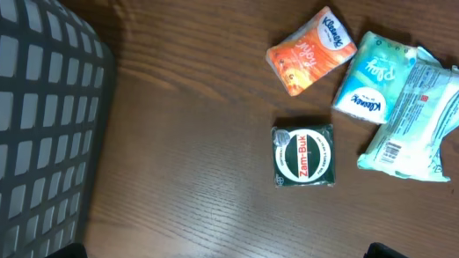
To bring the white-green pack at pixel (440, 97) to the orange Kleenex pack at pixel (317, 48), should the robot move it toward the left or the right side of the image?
left
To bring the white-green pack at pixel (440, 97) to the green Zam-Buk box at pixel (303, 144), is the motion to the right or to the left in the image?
left
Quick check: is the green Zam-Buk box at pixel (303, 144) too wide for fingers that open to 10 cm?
nope
